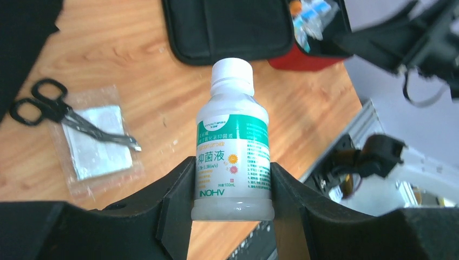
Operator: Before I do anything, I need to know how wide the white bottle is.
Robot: 1.5 in
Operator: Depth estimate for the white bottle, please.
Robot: 4.5 in
